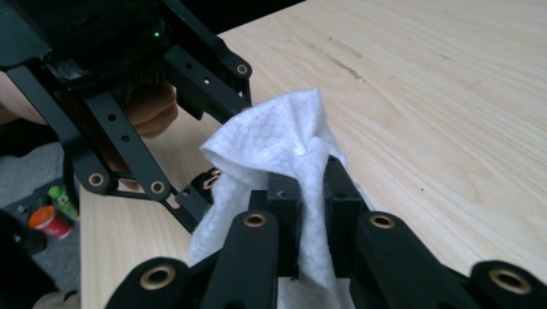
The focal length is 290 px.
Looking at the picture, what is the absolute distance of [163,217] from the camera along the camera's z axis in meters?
0.200

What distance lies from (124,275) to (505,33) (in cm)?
38.9

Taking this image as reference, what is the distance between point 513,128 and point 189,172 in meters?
0.239

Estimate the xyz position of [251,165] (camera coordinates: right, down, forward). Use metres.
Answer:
(-0.007, 0.004, 0.091)

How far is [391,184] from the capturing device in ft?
0.620

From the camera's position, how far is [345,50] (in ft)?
1.006

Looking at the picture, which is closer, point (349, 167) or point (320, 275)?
point (320, 275)

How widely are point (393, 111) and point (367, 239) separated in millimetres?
196

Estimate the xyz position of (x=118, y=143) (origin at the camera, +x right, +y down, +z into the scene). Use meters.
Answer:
(-0.062, -0.005, 0.115)

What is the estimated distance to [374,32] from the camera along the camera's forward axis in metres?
0.323

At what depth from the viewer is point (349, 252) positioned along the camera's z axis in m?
0.076

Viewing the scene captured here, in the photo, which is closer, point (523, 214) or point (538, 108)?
point (523, 214)

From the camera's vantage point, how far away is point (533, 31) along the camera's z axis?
0.909 ft

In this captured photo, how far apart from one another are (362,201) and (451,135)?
0.566ft

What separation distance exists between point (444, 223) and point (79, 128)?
191mm

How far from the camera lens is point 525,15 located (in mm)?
297

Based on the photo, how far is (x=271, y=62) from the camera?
31.5cm

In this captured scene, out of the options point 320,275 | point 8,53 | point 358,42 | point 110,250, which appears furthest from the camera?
point 358,42

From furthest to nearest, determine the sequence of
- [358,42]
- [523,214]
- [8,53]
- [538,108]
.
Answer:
[358,42], [538,108], [523,214], [8,53]

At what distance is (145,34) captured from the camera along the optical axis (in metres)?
0.120

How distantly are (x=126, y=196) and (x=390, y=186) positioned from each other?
0.154 meters

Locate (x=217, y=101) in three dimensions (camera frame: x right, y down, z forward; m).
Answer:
(-0.026, -0.025, 0.132)

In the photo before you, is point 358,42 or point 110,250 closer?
point 110,250
